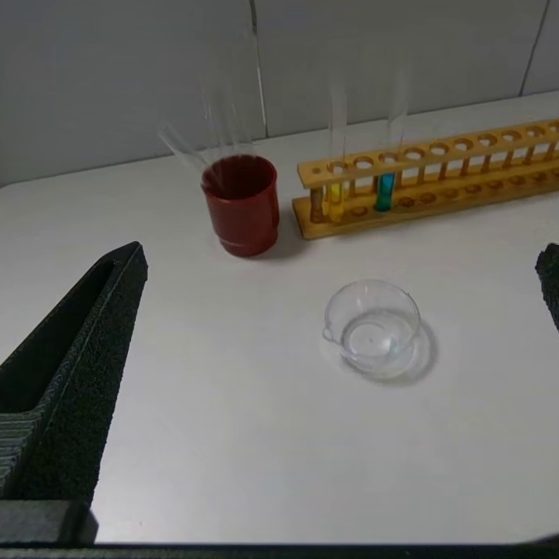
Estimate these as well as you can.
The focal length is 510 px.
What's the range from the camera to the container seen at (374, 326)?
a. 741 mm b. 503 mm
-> b
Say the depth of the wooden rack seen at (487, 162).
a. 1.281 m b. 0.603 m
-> b
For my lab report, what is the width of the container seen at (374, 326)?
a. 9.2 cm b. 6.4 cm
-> a
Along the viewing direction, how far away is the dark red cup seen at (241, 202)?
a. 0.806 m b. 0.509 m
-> b
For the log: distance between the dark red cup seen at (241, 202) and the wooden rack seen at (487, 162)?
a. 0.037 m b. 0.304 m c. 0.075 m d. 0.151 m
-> b
